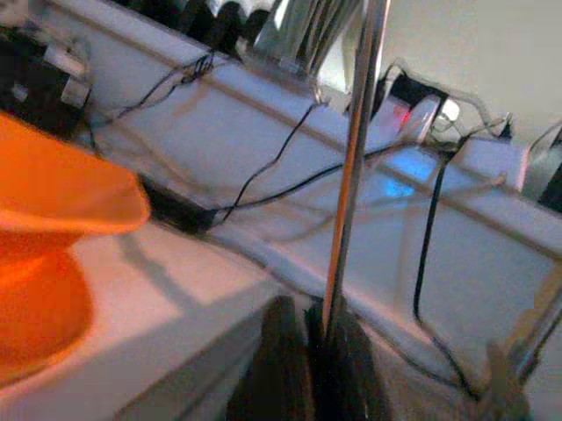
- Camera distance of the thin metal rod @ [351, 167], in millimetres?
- 68 mm
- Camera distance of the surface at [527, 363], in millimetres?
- 375 mm
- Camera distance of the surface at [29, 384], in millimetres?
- 150 mm
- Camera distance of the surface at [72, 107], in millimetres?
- 516 mm
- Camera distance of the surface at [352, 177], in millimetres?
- 69 mm
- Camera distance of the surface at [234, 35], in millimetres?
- 565 mm
